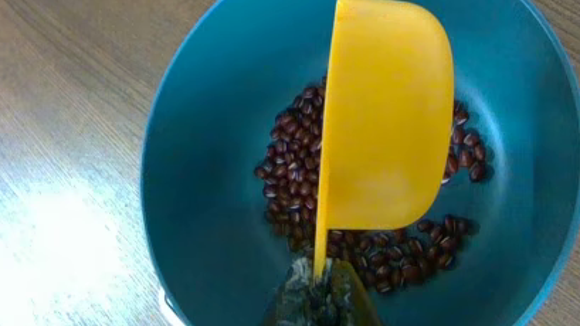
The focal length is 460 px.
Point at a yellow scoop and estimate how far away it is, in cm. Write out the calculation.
Pixel: (390, 85)
Edges: (379, 229), (396, 1)
Apparent size = √((396 − 379)² + (229 − 1)²) = 229 px
Real size ≈ 5.3 cm
Distance = focal length × real size / apparent size = 460 × 5.3 / 229 = 10.6 cm
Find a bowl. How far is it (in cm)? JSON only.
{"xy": [251, 54], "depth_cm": 22.5}
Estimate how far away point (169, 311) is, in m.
0.28
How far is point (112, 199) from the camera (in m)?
0.33
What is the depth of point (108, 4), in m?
0.39
